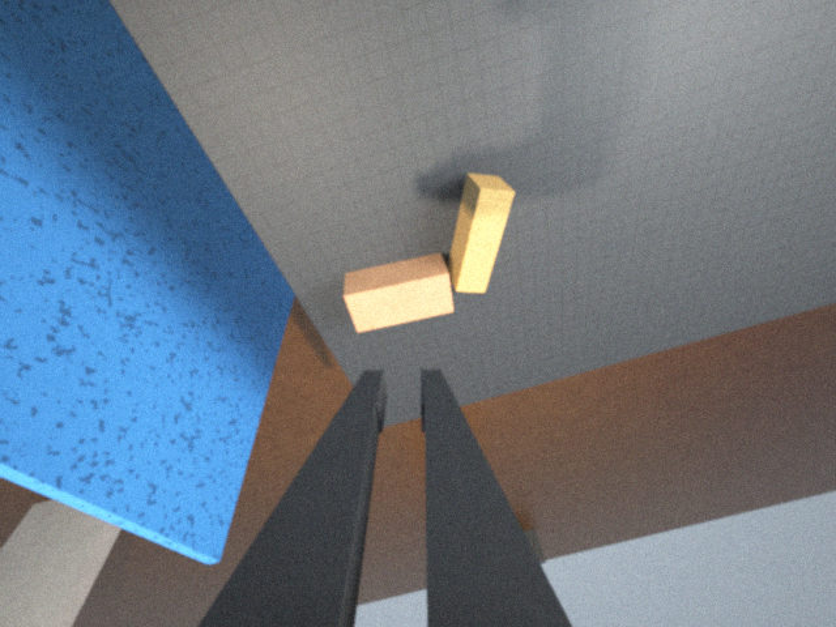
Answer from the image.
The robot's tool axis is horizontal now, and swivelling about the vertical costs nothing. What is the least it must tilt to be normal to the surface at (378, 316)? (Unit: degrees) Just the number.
90
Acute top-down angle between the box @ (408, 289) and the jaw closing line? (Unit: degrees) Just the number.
8
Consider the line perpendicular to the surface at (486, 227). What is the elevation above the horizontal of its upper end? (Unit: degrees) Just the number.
90
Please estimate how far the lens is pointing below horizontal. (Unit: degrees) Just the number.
51
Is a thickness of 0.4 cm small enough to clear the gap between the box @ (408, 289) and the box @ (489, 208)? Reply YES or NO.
YES
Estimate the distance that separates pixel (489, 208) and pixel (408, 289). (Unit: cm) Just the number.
12.1
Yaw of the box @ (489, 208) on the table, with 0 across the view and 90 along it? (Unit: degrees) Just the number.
83
